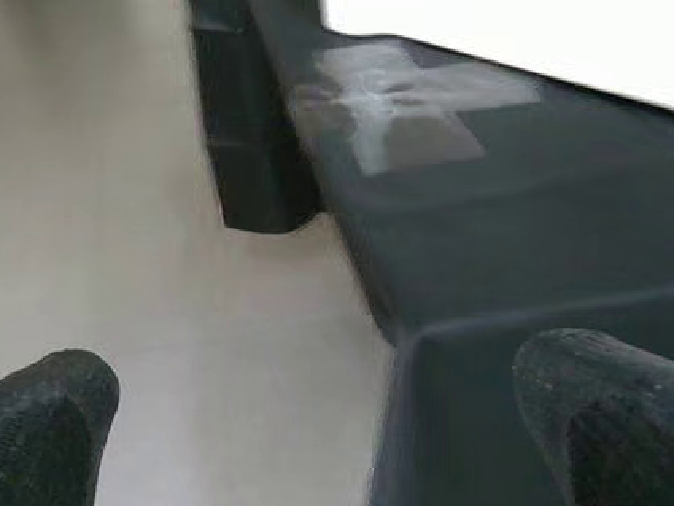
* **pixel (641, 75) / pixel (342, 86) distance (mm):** 153
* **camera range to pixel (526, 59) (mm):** 372
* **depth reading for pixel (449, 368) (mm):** 226
